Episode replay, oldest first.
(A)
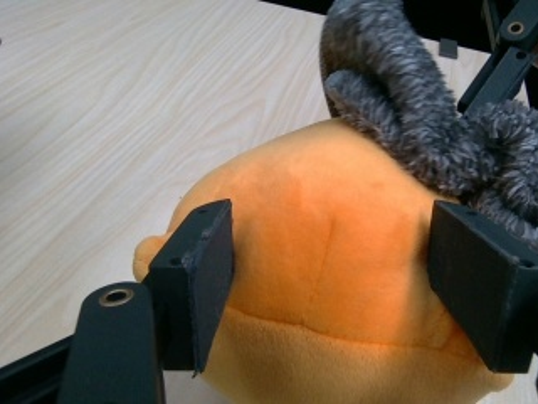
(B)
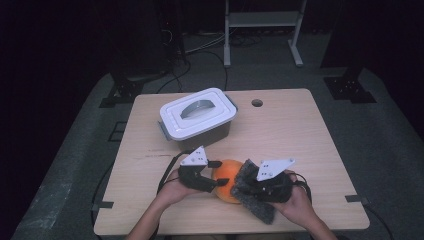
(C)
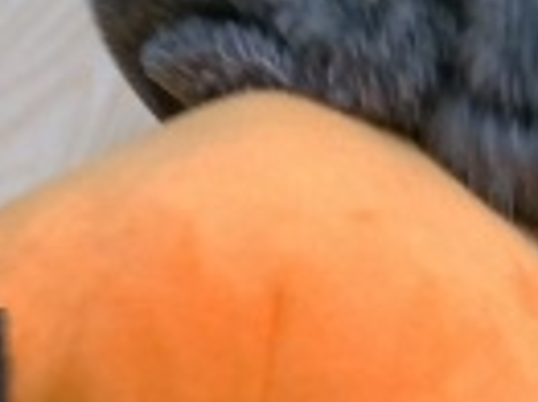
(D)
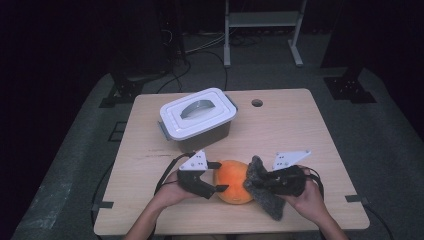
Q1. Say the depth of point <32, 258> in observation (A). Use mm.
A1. 206

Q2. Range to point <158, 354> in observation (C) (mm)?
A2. 90

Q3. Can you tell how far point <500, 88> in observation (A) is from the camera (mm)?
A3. 113

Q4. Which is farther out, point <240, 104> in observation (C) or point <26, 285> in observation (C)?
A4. point <240, 104> in observation (C)

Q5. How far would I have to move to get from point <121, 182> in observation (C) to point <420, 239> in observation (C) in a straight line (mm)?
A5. 34

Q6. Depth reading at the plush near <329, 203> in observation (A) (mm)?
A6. 88

